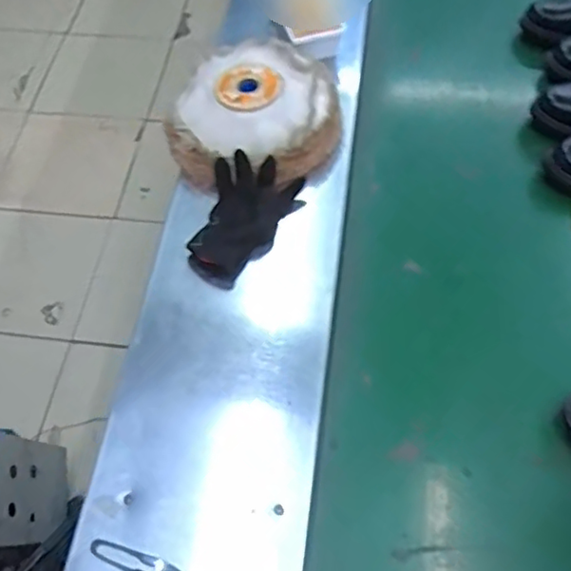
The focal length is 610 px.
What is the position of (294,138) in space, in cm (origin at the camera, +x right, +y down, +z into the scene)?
(1.1, -19.2, 80.8)

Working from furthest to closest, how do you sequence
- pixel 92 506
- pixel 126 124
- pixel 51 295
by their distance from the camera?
1. pixel 126 124
2. pixel 51 295
3. pixel 92 506

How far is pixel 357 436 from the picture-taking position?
2.147 ft

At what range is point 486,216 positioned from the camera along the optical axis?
0.83 metres

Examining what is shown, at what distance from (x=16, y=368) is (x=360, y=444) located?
1.16 metres

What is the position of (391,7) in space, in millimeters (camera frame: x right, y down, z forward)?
(172, -451, 1021)

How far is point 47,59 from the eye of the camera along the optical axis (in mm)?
2079

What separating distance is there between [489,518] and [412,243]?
0.35m

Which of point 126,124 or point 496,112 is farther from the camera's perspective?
point 126,124

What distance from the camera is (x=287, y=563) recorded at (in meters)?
0.58

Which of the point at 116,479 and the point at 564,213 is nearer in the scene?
the point at 116,479

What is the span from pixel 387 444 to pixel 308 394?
0.329 ft

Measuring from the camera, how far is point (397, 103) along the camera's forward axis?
3.028 feet

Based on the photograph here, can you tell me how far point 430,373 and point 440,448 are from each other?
0.292 feet

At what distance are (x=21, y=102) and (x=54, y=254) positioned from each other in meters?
0.63

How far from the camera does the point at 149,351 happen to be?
71.1cm

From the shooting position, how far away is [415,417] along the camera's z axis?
68.1 centimetres

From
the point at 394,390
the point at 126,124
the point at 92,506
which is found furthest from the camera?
the point at 126,124

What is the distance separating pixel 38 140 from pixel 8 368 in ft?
2.50

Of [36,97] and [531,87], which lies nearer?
[531,87]

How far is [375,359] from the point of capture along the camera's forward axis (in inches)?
27.88

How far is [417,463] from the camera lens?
653 millimetres

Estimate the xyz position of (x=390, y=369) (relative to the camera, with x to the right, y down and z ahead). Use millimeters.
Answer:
(121, 97, 707)
